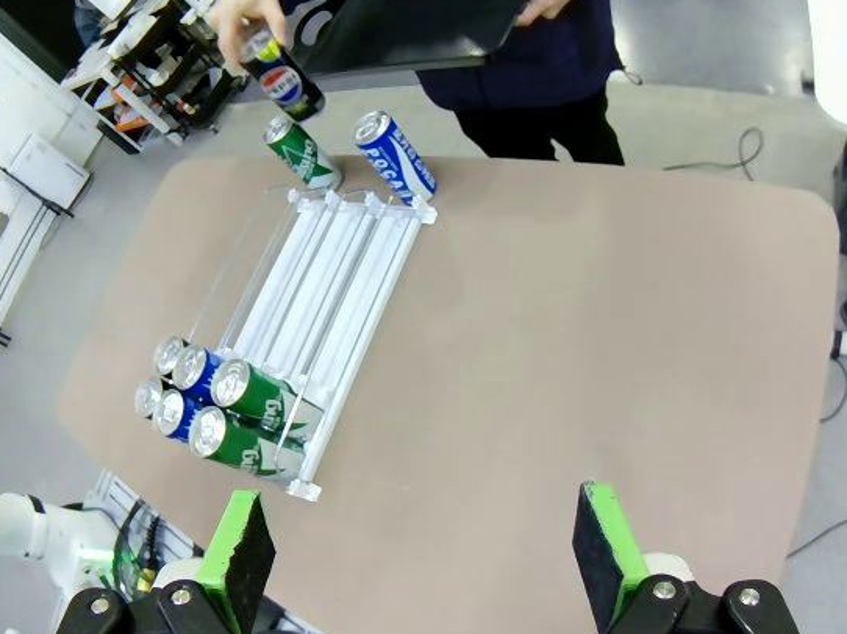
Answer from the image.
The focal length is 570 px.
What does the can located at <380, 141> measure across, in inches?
2.0 inches.

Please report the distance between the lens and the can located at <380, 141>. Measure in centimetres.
62.4 centimetres.

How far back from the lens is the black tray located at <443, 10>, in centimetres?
56.9 centimetres.

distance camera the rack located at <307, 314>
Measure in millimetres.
720 millimetres.

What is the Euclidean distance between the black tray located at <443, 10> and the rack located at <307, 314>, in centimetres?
41.0 centimetres.

